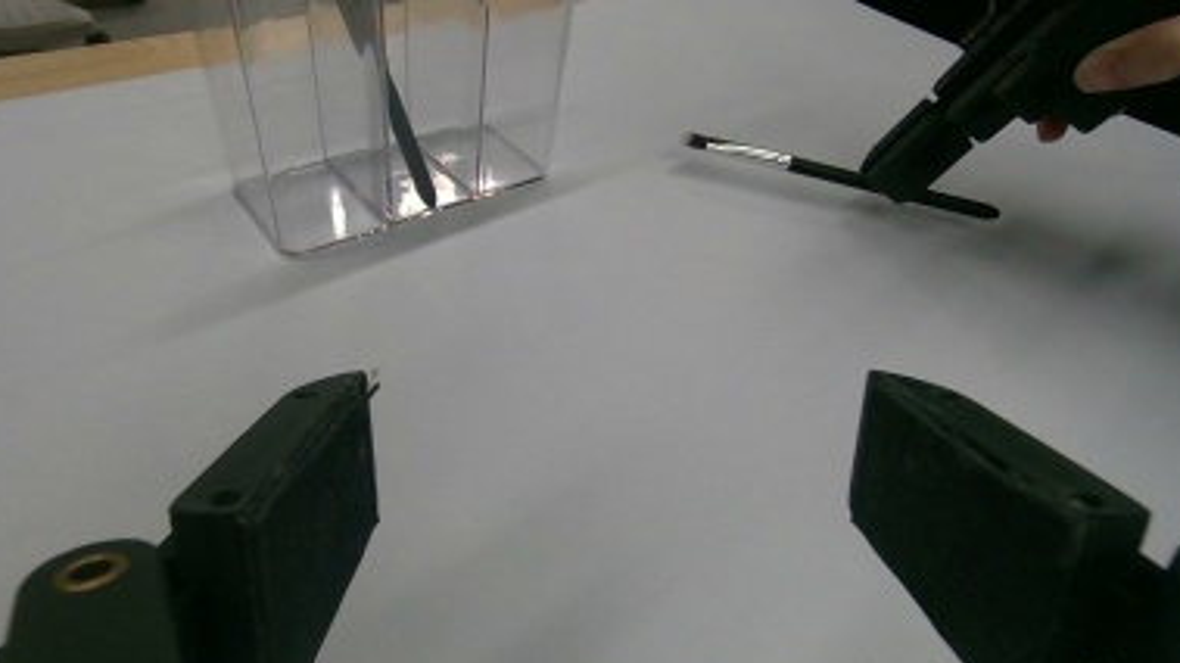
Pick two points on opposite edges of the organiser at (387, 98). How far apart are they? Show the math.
Actual span ~ 13.1 cm
Edge pixels: (219, 127), (552, 127)
Span in pixels = 552 - 219 = 333 px
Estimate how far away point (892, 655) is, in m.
0.176
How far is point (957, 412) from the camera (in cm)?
8.1
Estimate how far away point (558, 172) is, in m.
0.318
